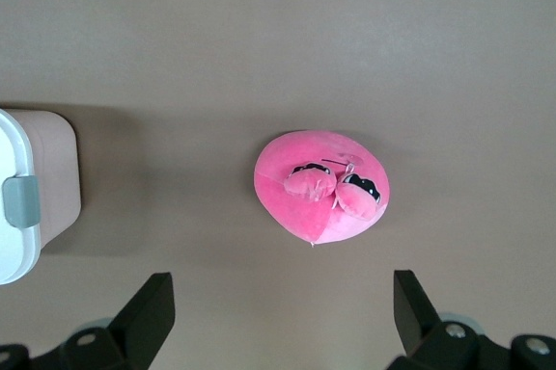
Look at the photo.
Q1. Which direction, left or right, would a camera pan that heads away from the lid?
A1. Right

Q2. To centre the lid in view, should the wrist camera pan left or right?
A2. Left

